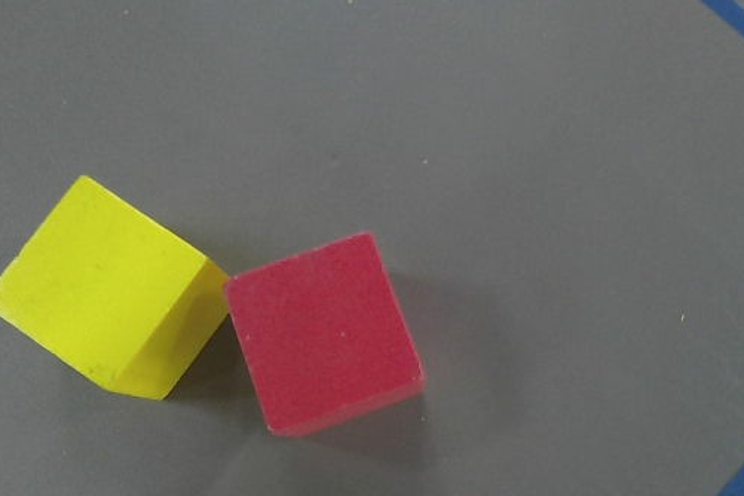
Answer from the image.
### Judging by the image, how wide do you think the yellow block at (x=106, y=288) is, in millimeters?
65

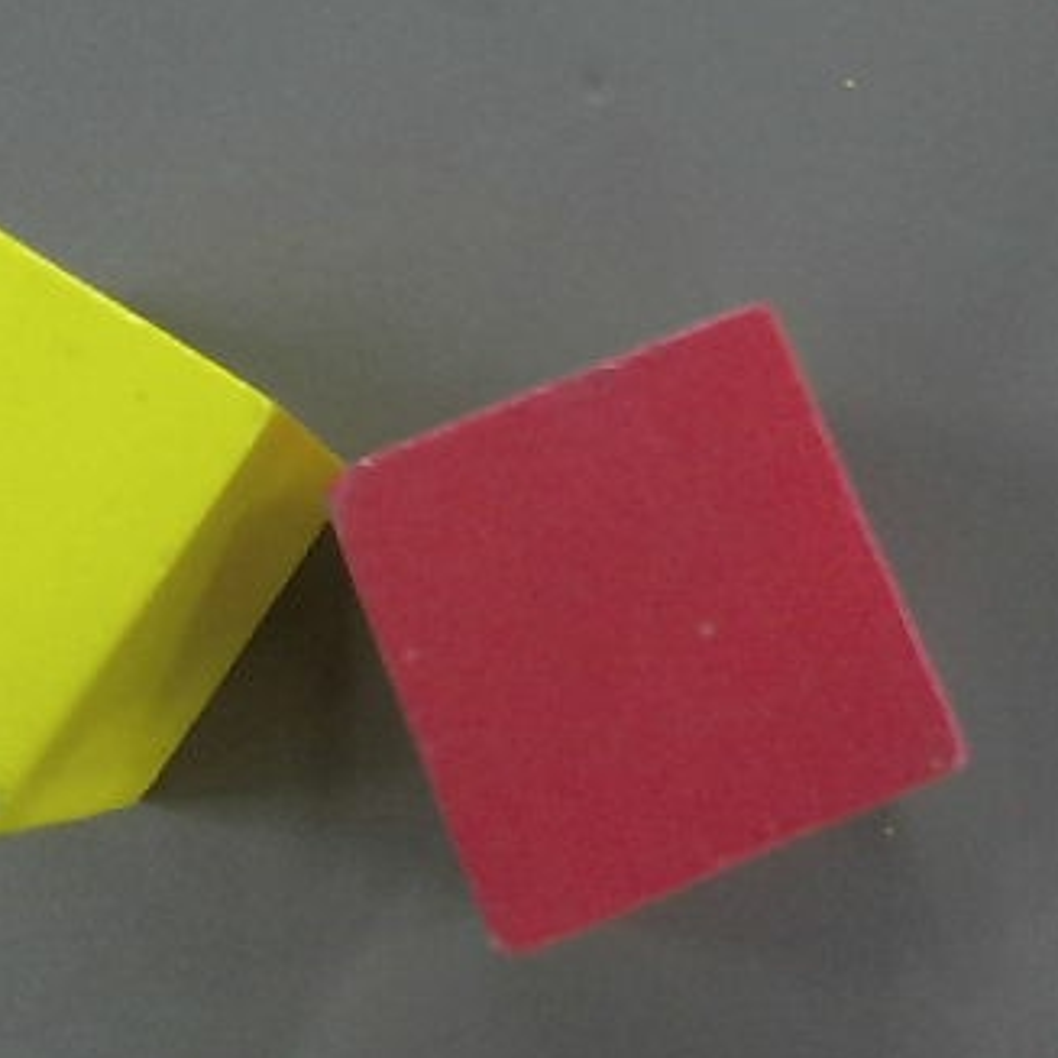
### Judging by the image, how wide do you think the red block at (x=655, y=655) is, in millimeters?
48

